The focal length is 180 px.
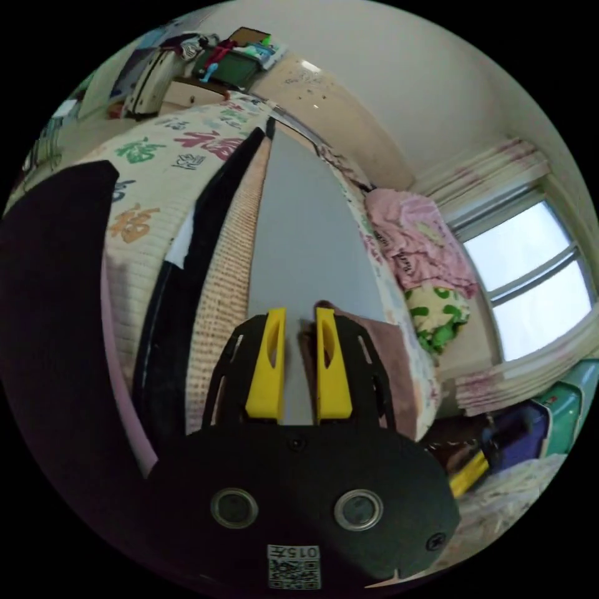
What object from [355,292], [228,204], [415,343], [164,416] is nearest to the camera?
[164,416]

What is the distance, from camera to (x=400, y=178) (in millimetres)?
1459

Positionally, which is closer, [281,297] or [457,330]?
[281,297]

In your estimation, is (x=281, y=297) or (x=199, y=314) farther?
(x=281, y=297)

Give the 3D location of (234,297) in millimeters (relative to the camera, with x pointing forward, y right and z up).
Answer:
(199, -79, 10)

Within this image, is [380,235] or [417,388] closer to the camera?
[417,388]

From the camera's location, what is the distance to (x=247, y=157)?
0.319 meters

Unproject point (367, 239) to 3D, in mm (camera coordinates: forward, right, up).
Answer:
(674, 277, 279)

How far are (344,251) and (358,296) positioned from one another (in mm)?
132

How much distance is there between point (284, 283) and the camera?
0.256m

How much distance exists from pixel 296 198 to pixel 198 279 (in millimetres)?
343

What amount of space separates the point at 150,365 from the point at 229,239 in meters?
0.181

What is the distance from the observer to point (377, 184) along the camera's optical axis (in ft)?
4.990

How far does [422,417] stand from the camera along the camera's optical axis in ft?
1.698

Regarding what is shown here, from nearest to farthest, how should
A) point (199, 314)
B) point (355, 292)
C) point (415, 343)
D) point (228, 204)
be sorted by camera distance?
point (199, 314)
point (228, 204)
point (355, 292)
point (415, 343)

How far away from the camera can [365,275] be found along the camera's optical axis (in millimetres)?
488

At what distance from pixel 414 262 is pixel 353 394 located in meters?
0.902

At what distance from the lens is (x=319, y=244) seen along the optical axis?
0.373 meters

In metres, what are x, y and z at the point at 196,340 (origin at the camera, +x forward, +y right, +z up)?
(0.154, -0.104, -0.035)

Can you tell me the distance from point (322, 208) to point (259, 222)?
29.2 centimetres

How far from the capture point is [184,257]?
16.7cm

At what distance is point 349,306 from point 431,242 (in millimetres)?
830

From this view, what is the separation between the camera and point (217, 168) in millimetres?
241
